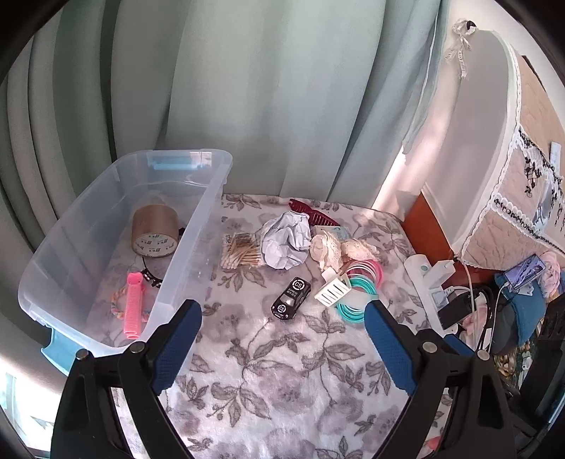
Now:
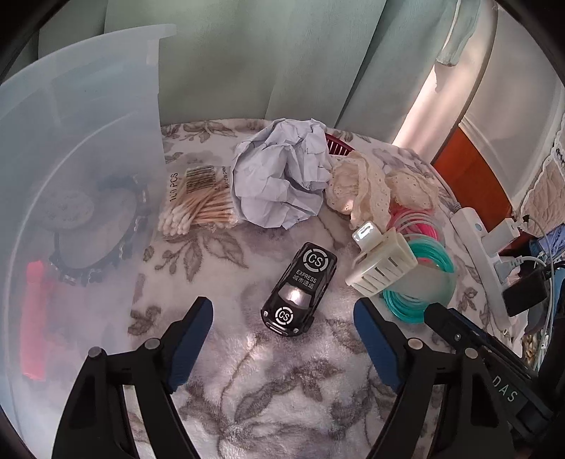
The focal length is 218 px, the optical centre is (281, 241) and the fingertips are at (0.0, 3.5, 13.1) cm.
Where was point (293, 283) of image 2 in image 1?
[286, 294]
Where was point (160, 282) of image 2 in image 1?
[220, 291]
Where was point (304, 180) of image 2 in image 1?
[296, 246]
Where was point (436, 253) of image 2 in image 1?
[365, 284]
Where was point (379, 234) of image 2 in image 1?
[335, 273]
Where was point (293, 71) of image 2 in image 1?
[298, 163]
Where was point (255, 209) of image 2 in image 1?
[271, 259]
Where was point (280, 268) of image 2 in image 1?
[282, 288]
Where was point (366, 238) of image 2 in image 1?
[328, 276]
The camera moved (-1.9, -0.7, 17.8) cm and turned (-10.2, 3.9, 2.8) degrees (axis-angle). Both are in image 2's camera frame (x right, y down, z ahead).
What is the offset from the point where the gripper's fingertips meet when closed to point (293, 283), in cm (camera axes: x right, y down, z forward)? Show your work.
In image 1: (286, 294)
Lens distortion: small
With the camera's turn undone = (286, 294) rotated by (10.2, -3.9, -2.8) degrees = (273, 254)
Disparity in y = 254 - 283 = -29 px
Pixels from centre = 254 - 241 = 13 px
Depth = (focal length * move down - pixels from centre * move ahead) / disparity = (218 * (-0.7) - 13 * 17.8) / (-29) = (-152.6 - 231.4) / (-29) = -384 / (-29) = 13.2 cm
Right of the camera = (x - centre x) * depth / focal length = (293 - 281) * 13.2 / 218 = 0.7 cm
Down from the camera = (y - centre y) * depth / focal length = (283 - 241) * 13.2 / 218 = 2.5 cm
From the fingertips = (right, down, depth) - fingertips = (0.7, 2.5, 13.2) - (0.0, 3.5, 13.1) = (0.7, -1.0, 0.1) cm
If I closed now, would that point be between the fingertips? yes
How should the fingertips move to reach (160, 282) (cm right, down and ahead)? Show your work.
In image 1: (220, 291)
Lens distortion: too large to triangulate
Depth by eye: about 15.1 cm
Right of the camera: about -9.6 cm
Down from the camera: about 3.3 cm
From the fingertips = (right, down, depth) - fingertips = (-9.6, 3.3, 15.1) - (0.0, 3.5, 13.1) = (-9.6, -0.2, 2.0) cm
If I closed now, would that point be between the fingertips? no
